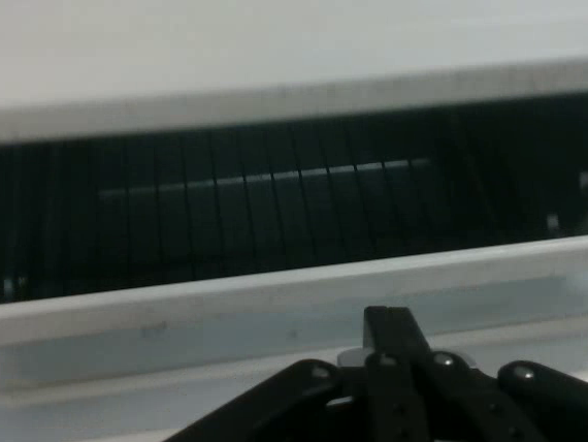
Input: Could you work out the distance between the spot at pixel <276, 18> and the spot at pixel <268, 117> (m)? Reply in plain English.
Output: roughly 0.04 metres
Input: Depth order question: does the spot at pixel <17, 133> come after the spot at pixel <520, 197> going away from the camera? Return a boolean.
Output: False
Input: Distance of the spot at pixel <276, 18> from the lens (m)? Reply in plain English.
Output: I'd estimate 0.22 metres.
